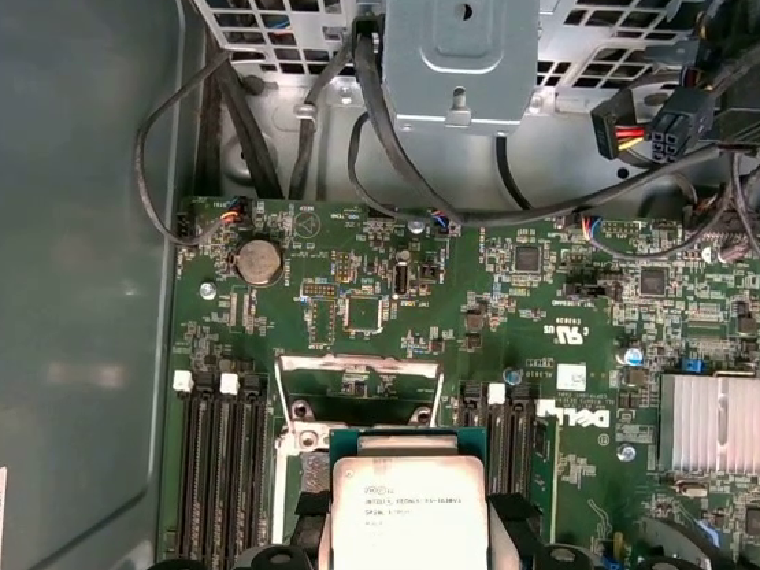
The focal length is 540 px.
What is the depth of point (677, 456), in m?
0.23
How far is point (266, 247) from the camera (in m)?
0.24
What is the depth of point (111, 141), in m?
0.19
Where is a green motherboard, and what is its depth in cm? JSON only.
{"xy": [522, 308], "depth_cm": 24.8}
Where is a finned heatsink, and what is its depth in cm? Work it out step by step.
Location: (716, 418)
Endpoints: (715, 471), (717, 378)
Apparent size = sqrt((717 - 715)^2 + (471 - 378)^2) = 93 px
True size: about 4.0 cm
Depth = focal length * true size / apparent size = 540 * 4.0 / 93 = 23.2 cm
